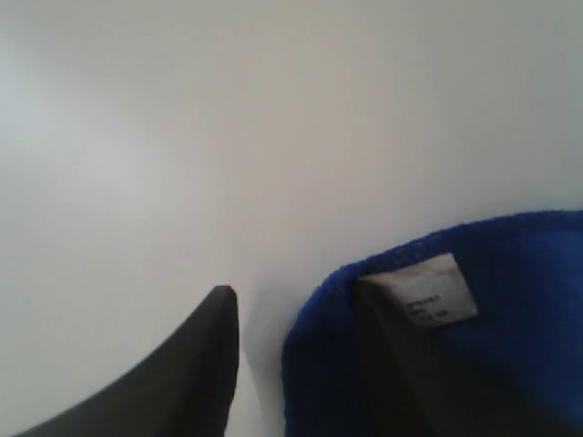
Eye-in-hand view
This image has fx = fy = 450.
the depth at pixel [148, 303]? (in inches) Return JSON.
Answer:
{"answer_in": 6.2}
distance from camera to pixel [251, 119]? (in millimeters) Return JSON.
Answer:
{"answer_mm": 167}
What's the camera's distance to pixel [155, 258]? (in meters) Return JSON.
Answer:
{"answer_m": 0.161}
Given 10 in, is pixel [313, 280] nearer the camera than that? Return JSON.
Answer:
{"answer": true}
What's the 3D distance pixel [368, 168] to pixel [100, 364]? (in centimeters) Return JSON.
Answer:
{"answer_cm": 11.3}
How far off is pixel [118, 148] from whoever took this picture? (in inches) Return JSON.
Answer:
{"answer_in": 7.0}
